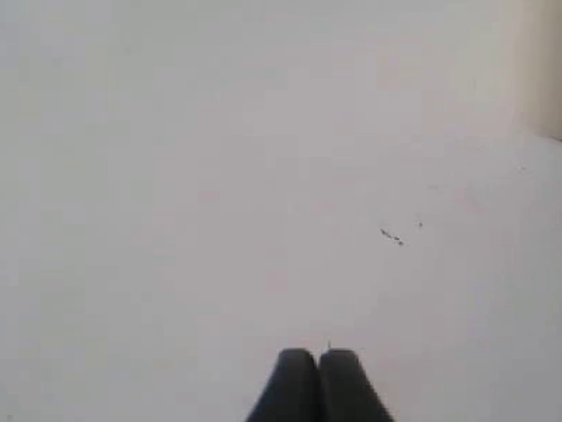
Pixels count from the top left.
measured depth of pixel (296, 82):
0.44 m
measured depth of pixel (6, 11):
0.55 m
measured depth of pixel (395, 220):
0.34 m
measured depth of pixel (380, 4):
0.51 m
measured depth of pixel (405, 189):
0.36 m
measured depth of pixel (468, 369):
0.27 m
